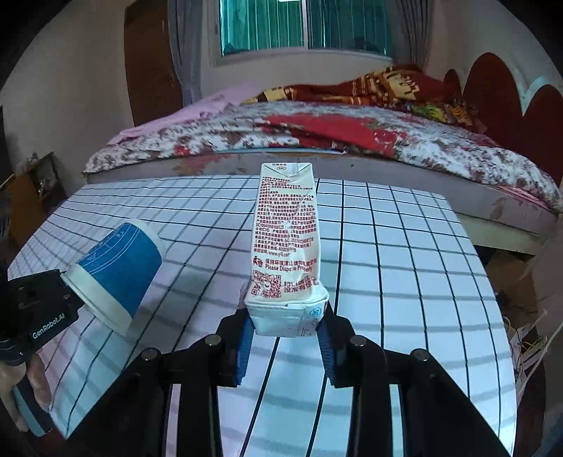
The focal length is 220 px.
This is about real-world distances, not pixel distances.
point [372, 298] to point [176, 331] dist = 19.3 cm.
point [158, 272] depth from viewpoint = 23.7 cm.
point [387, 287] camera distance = 20.1 cm.
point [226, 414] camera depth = 12.0 cm.
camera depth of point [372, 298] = 19.3 cm.
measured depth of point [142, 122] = 177.5 cm.
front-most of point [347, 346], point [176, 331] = Point [347, 346].
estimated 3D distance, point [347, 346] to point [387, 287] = 15.3 cm.
